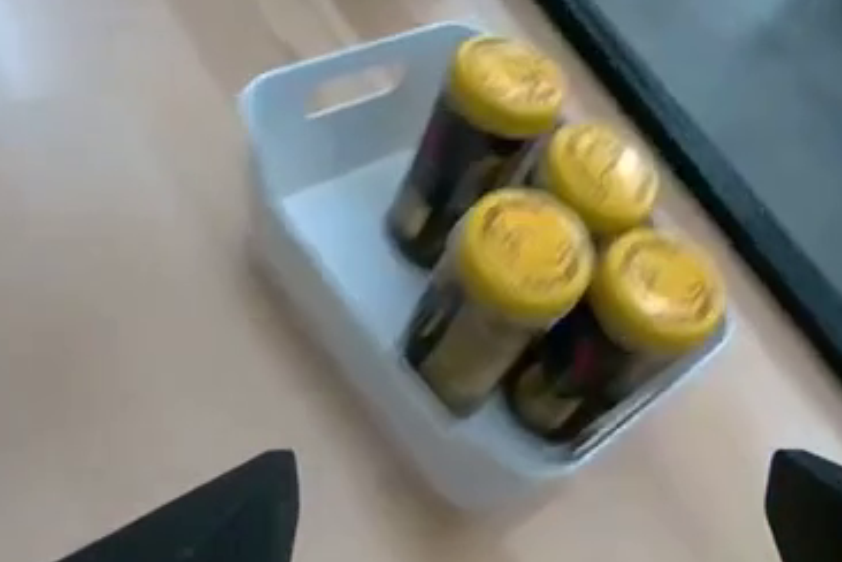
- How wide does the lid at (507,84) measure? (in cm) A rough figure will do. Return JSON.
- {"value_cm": 4}
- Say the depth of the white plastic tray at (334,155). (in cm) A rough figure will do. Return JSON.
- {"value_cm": 36}
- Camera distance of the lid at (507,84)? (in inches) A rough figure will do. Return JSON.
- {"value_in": 11}
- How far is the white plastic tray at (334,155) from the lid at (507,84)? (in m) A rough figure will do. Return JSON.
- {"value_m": 0.11}
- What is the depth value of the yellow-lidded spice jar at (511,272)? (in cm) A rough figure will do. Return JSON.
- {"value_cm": 25}
